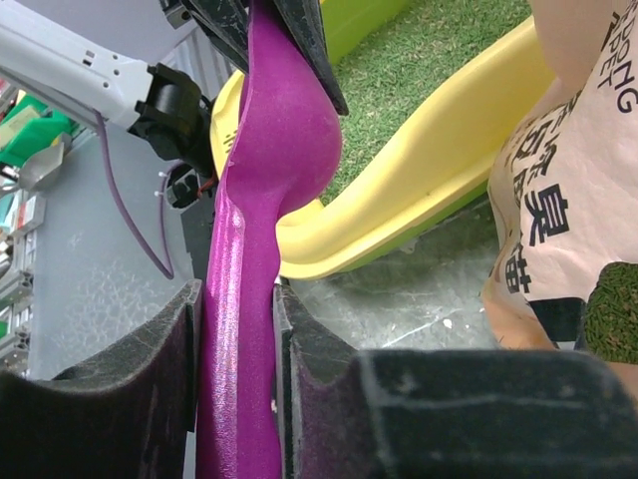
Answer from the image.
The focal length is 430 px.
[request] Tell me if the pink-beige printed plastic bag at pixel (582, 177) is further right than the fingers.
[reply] Yes
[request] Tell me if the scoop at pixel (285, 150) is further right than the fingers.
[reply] Yes
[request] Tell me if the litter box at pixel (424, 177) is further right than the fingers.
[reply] Yes
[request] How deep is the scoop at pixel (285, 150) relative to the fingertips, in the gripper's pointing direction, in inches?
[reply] About 1.5 inches
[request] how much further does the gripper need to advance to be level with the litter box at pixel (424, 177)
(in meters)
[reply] About 0.150 meters
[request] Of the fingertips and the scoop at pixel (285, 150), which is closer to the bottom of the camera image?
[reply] The fingertips
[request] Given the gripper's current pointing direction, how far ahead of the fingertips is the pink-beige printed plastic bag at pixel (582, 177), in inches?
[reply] About 1.2 inches
